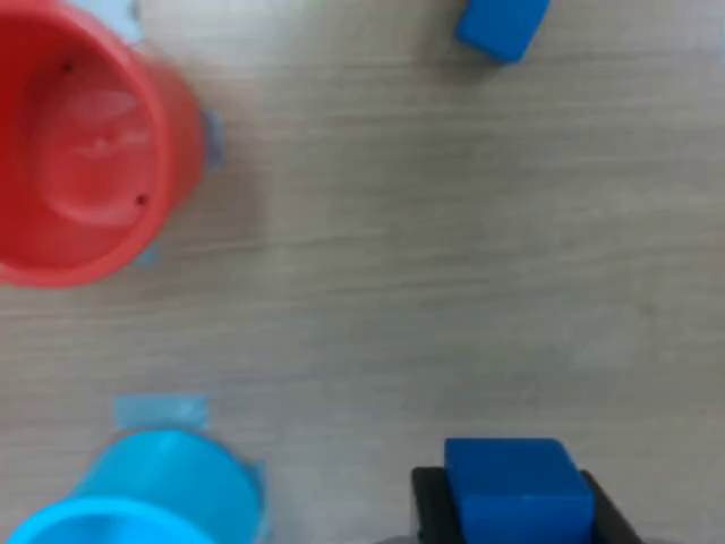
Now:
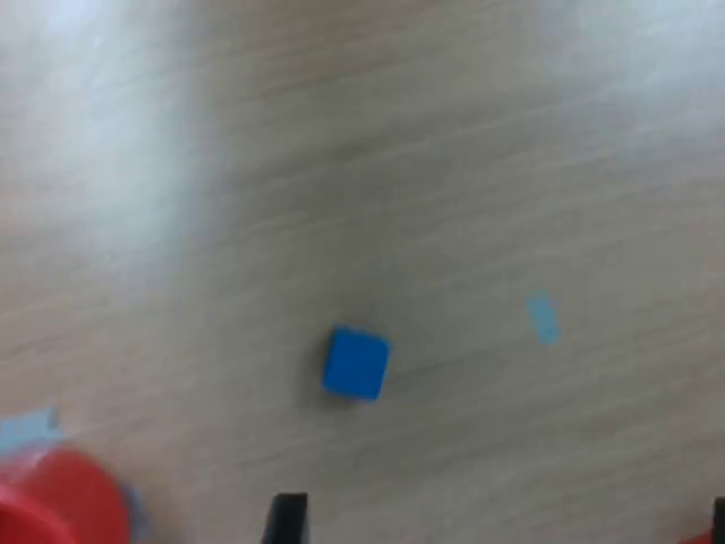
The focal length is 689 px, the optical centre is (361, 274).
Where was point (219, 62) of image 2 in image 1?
out of view
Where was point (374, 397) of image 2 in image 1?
[515, 62]
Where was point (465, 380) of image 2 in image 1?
[619, 81]
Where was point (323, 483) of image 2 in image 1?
[422, 165]
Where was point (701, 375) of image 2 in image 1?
out of view
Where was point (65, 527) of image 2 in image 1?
[145, 77]
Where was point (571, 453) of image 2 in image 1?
[715, 199]
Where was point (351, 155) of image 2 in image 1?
out of view
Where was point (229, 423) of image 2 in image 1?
[333, 67]
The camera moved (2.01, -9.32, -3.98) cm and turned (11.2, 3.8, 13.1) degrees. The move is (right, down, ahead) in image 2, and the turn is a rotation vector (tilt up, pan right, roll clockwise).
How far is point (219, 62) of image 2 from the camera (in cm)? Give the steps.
In image 1: out of view, so can't triangulate
Depth by eye ≈ 32.4 cm
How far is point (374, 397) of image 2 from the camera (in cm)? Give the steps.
In image 1: (515, 62)
Lens distortion: small
Without the rotation = (515, 62) rotated by (-11.2, -3.8, -13.1) degrees = (428, 181)
Shift in y = 181 - 397 = -216 px
Pixels from centre = 181 - 274 = -93 px
Depth = (focal length * move down - pixels from centre * move ahead) / shift = (689 * (-9.32) - (-93) * (-3.98)) / (-216) = (-6421.48 - 370.14) / (-216) = -6791.62 / (-216) = 31.4 cm
